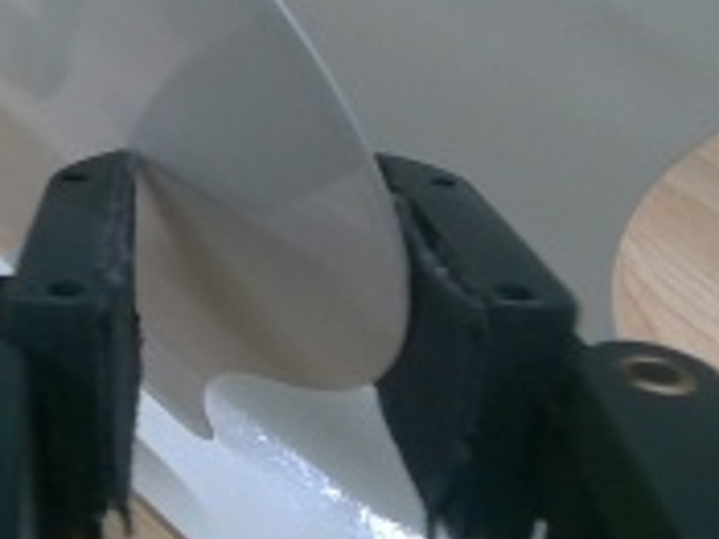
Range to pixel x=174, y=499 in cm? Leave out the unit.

18.6

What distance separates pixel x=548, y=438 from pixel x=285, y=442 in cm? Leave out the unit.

12.0

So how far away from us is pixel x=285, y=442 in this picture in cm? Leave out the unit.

19.6

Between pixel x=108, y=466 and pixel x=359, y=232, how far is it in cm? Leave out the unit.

3.4

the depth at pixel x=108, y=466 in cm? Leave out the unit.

7.6

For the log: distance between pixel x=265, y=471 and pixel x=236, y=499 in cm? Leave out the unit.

0.9

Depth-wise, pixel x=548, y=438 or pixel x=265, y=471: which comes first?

pixel x=548, y=438

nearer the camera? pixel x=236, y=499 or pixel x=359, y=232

pixel x=359, y=232

